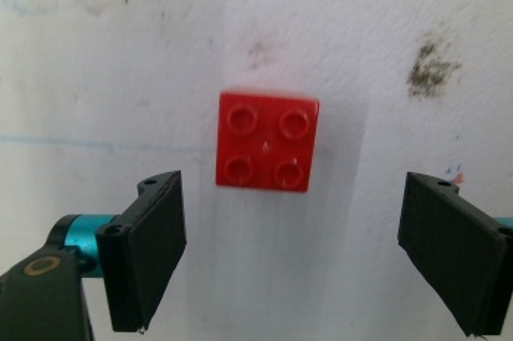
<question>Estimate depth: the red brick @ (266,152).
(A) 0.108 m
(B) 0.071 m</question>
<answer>A</answer>
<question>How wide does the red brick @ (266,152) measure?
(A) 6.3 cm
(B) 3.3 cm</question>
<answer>B</answer>
